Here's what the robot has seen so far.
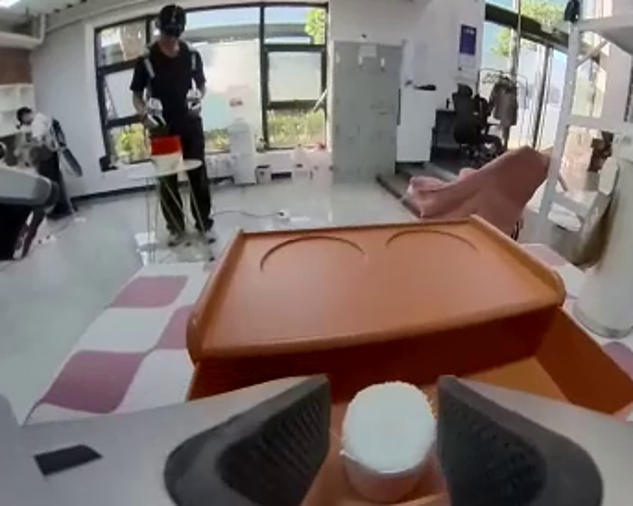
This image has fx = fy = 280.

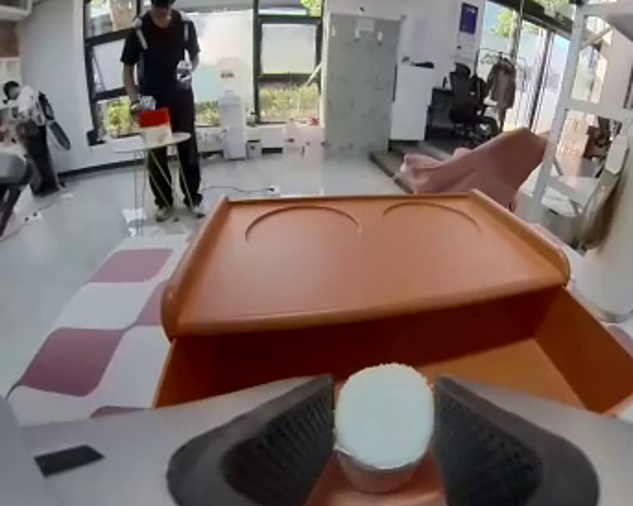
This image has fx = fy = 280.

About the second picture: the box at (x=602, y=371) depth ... 0.1 meters
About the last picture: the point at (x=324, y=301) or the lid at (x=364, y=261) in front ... the point at (x=324, y=301)
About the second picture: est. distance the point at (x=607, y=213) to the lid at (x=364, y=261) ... 0.2 meters
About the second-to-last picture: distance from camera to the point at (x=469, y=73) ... 3.5 meters
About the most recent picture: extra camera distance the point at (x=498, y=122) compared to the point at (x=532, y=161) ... 3.1 meters
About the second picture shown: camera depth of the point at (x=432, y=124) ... 3.7 meters
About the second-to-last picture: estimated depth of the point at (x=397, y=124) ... 3.5 meters
